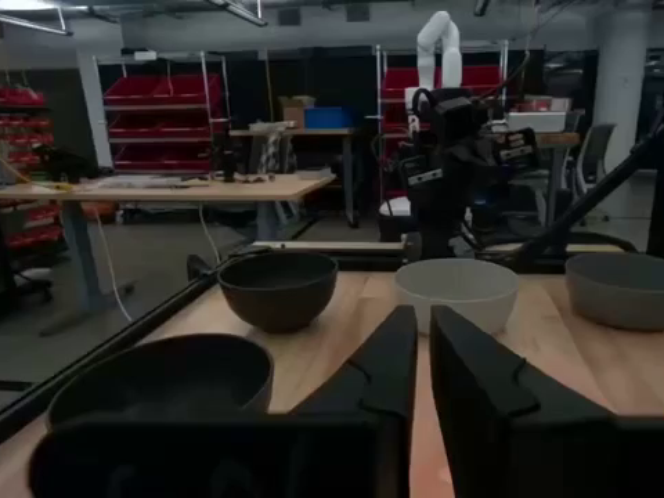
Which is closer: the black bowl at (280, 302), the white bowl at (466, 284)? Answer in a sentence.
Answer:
The black bowl is closest.
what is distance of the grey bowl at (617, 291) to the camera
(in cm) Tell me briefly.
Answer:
53.8cm, roughly.
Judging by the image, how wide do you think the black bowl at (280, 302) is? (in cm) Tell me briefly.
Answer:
About 12.7cm.
